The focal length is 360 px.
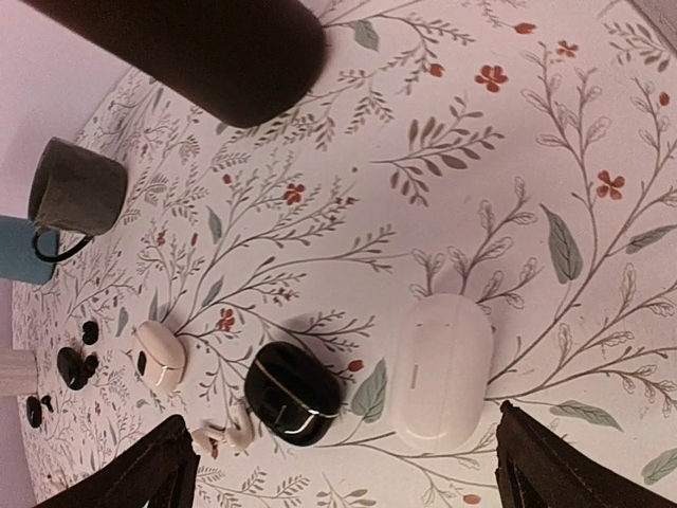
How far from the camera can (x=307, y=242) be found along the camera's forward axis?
0.20m

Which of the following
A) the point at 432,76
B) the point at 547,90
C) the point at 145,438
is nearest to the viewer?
the point at 145,438

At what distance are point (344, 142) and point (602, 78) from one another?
0.472ft

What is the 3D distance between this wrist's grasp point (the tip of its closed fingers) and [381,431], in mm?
76

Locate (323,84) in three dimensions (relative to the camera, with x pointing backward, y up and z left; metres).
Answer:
(-0.211, 0.106, 0.011)

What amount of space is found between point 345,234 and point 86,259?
0.35 metres

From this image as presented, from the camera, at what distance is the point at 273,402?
0.535ft

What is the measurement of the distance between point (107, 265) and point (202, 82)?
24.2 centimetres

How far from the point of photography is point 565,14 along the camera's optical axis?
5.52 inches

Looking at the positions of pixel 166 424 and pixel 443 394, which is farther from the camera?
pixel 443 394

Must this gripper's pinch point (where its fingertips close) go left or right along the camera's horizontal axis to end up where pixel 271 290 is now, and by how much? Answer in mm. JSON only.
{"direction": "left", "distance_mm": 41}

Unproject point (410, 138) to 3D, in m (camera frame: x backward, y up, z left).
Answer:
(-0.176, 0.058, -0.036)

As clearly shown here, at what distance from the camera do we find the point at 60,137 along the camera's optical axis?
0.46 meters

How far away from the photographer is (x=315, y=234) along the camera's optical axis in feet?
0.64

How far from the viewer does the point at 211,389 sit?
8.58 inches

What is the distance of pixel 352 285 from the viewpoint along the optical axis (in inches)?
7.06

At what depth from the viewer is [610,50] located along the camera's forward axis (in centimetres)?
12.7

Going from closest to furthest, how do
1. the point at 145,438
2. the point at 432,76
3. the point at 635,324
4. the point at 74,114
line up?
the point at 145,438 → the point at 635,324 → the point at 432,76 → the point at 74,114

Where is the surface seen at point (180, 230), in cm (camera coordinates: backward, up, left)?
(-25.9, 1.7, 12.3)

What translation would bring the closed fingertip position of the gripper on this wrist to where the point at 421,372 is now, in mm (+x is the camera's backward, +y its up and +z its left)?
(-38, 6, -30)

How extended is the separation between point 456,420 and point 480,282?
0.196ft

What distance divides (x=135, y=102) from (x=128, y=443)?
372 mm

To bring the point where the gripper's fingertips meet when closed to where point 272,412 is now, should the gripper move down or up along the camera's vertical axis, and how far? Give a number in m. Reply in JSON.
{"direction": "down", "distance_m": 0.026}

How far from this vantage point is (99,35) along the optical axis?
132 mm

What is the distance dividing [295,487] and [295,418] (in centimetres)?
5.9

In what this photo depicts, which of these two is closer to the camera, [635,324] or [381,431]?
[635,324]

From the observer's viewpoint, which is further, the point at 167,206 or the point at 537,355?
the point at 167,206
